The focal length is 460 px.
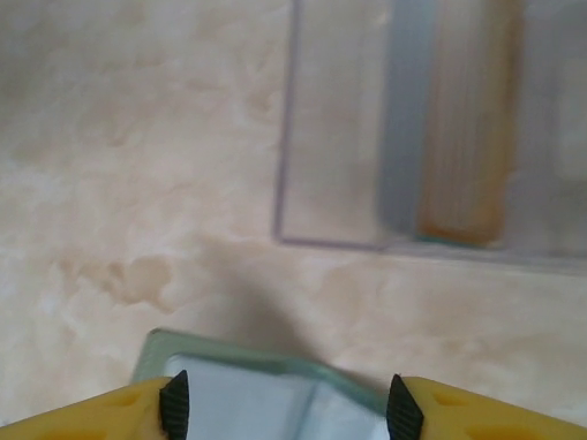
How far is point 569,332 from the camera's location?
0.166 metres

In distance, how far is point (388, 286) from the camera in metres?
0.190

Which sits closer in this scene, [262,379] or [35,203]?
[262,379]

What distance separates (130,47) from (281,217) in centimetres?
13.1

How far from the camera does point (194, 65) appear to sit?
232mm

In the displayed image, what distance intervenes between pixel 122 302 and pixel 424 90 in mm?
187

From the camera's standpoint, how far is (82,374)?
24.2cm

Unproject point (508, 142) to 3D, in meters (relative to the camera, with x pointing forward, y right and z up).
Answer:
(0.178, 0.084, 0.030)

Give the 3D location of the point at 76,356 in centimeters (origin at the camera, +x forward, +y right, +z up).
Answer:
(24.4, -11.9, -7.5)

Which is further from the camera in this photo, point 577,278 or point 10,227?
point 10,227

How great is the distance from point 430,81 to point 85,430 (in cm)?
11.2

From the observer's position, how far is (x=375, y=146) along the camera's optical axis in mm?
197

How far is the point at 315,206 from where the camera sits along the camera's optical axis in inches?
8.03

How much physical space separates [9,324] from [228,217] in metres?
0.159

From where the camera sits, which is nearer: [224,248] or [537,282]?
[537,282]

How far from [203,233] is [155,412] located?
152 mm

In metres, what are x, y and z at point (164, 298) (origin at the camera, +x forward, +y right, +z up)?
(0.228, -0.065, -0.040)

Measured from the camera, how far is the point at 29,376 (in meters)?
0.255

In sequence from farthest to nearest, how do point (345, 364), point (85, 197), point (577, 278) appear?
point (85, 197)
point (345, 364)
point (577, 278)

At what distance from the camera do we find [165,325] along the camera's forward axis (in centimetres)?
22.6

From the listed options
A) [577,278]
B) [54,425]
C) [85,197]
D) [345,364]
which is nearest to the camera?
[54,425]

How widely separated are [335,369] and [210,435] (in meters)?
0.058

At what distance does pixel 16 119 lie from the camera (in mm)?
275
